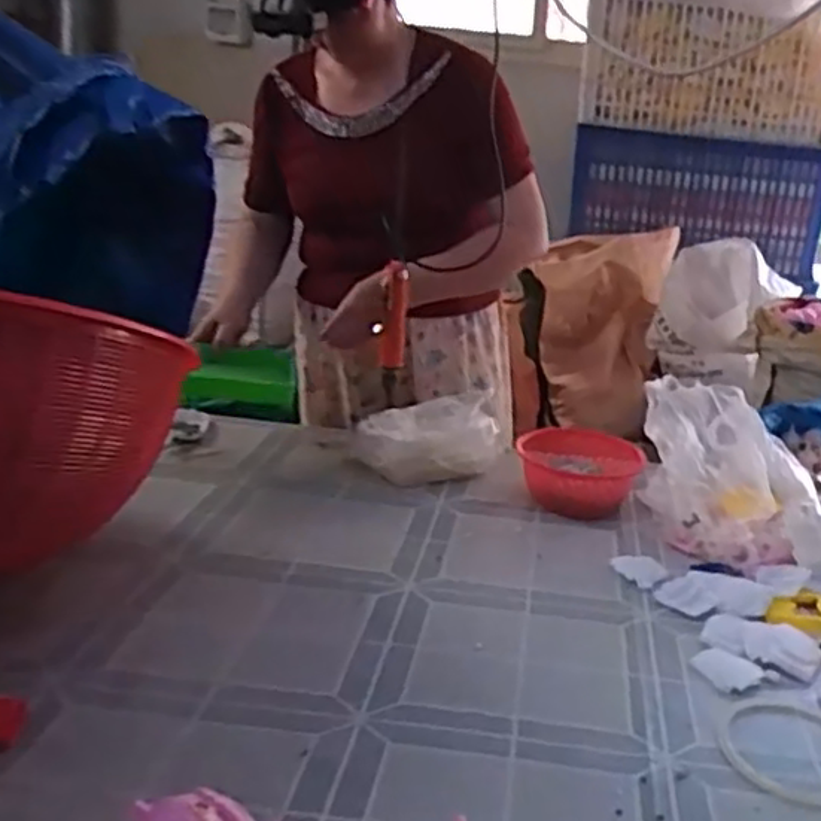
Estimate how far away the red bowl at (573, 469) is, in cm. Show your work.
Edges: (519, 459), (646, 459)
Actual span ≈ 19.1 cm
Span in the image = 646 - 519 = 127 px
Focal length ≈ 890 px
Distance from the camera = focal length × actual span / span in the image = 890 × 19.1 / 127 = 133.9 cm
